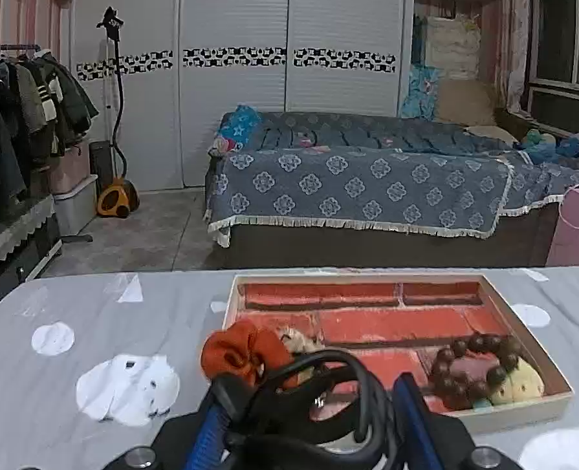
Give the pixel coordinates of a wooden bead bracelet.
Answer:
(479, 368)

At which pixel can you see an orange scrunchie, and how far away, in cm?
[242,352], 30.3 cm

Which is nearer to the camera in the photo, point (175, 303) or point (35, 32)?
point (175, 303)

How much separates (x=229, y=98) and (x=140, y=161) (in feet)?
3.153

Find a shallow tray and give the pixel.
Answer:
[517,414]

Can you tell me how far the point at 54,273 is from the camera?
209.0 cm

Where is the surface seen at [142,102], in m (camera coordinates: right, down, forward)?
(-1.285, -1.182, 3.200)

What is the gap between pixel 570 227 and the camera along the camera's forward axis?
161.8 cm

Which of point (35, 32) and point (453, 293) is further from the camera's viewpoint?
point (35, 32)

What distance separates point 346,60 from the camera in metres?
3.253

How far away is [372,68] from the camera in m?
3.290

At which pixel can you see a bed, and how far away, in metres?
[362, 190], 1.568 metres

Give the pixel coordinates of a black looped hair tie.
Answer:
[330, 436]

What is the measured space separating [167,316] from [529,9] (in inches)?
147.51

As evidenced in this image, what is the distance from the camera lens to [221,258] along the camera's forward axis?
2300 millimetres

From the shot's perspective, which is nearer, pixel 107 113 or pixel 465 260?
pixel 465 260

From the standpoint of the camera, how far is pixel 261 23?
10.064 feet

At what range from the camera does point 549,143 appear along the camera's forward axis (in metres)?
2.435

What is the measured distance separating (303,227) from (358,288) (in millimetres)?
1093

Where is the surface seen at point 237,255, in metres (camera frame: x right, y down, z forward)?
(-0.209, 0.082, 1.603)

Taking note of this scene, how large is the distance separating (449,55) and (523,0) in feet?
3.125

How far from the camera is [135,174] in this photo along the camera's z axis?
11.215ft
